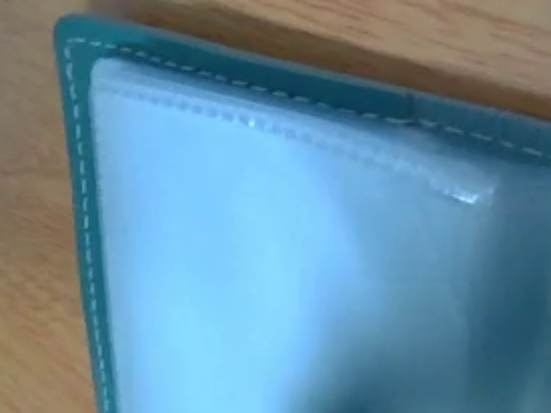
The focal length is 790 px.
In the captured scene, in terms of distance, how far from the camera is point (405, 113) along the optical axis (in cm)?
8.4

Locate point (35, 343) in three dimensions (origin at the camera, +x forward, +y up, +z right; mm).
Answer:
(165, -28, -49)

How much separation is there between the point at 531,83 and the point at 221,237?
0.045 metres

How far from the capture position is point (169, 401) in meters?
0.125

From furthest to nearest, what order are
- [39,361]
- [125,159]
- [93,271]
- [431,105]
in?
[39,361]
[93,271]
[125,159]
[431,105]

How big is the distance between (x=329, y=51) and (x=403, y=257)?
0.083ft

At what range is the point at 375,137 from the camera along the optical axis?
0.082m

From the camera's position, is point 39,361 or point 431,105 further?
point 39,361

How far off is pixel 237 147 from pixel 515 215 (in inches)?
1.39

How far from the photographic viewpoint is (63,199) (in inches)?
5.49

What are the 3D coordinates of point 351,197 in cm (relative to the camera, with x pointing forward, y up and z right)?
(8.5, 0.1, 0.8)

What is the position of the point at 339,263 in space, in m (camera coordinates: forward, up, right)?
(0.089, -0.006, 0.007)

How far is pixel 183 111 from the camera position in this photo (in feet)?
0.328

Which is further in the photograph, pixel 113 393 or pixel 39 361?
pixel 39 361

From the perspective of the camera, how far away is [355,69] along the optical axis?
8.8 centimetres

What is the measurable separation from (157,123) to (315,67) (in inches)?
0.95

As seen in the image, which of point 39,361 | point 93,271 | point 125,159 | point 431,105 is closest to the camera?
point 431,105

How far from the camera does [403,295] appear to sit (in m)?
0.084

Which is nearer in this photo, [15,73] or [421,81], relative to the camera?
[421,81]

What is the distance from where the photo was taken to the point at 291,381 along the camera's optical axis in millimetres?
101

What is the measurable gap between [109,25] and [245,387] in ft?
0.176

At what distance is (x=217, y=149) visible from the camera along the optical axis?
0.098 meters
